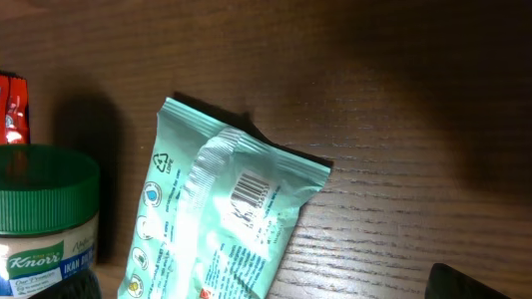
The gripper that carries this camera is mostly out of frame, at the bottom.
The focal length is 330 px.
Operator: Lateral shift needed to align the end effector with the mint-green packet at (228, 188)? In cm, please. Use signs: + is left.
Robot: 1.3
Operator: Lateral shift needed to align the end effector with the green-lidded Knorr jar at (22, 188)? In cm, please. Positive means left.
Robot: 10.7
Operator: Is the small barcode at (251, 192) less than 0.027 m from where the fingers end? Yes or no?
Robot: No.
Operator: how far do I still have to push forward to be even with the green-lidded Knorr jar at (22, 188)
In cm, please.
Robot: 5.8
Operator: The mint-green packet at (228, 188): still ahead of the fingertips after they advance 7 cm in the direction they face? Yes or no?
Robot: No.
